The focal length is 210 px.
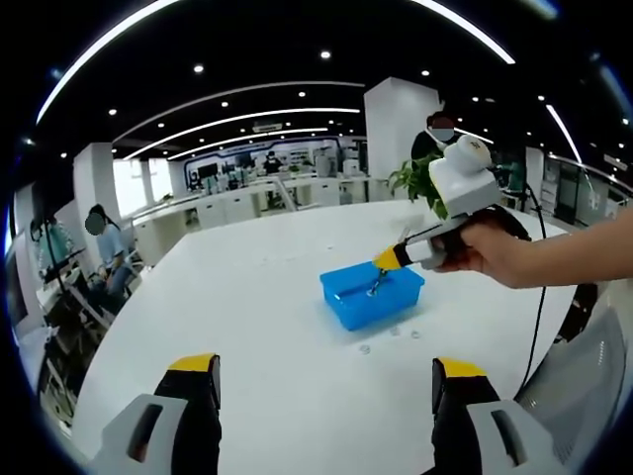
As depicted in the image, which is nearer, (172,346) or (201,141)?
(172,346)

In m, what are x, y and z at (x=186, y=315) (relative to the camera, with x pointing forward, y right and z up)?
(0.376, -0.315, -0.132)

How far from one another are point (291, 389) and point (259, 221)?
3.029 ft

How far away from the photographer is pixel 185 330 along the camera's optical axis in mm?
333

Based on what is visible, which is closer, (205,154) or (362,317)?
(362,317)

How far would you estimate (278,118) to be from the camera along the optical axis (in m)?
4.40

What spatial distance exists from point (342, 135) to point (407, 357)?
18.931 ft

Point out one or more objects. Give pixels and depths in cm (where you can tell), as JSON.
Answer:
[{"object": "tweezers", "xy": [374, 288]}, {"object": "container", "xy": [358, 306], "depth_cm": 31.1}]

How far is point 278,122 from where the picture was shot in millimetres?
4481

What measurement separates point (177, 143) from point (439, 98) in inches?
250.87

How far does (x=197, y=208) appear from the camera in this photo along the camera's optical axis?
2347mm

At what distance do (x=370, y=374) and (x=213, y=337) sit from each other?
27.8 cm

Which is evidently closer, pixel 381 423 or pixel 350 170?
pixel 381 423

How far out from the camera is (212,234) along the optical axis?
3.021ft

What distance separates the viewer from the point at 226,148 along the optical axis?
4.59 m

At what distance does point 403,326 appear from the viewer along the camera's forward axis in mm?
328

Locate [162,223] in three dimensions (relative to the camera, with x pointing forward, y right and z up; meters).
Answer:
(2.451, -2.540, 0.511)

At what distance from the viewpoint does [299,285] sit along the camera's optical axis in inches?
18.52
